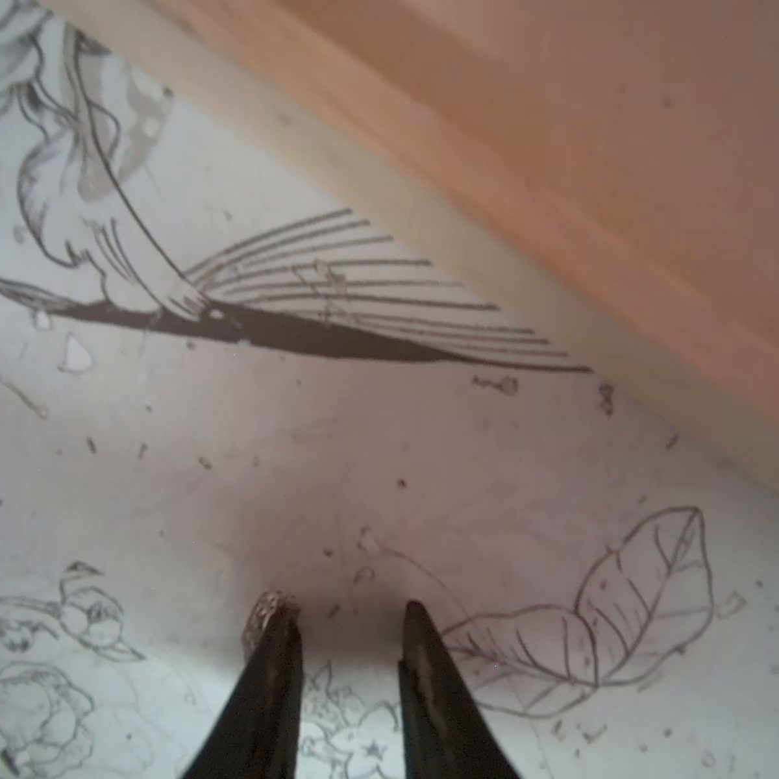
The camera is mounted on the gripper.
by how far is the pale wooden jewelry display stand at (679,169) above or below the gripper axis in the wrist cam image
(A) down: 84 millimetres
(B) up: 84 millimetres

B

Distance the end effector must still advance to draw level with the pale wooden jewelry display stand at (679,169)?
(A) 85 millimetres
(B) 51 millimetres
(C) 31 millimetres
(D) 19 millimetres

C

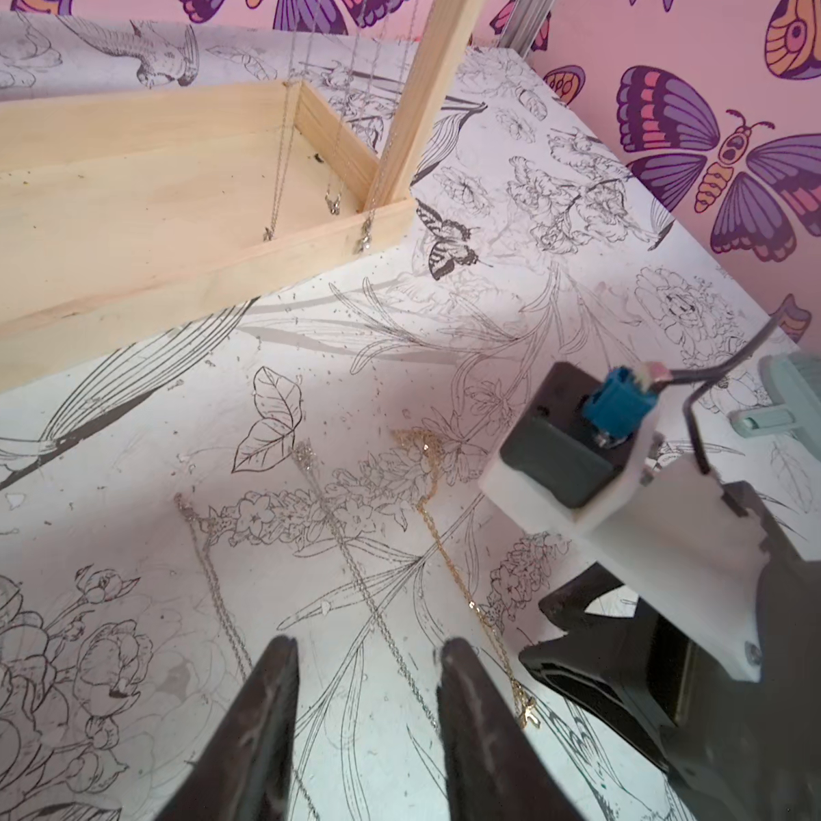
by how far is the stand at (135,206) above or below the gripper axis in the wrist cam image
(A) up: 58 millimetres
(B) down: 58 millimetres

A

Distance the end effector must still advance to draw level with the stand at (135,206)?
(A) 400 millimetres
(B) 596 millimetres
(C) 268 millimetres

C

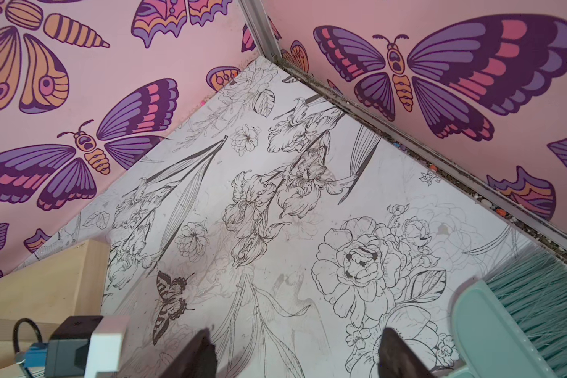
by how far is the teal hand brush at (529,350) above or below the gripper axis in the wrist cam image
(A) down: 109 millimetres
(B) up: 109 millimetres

A

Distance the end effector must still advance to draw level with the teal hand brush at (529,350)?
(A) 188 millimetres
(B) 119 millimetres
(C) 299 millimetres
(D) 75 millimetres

D

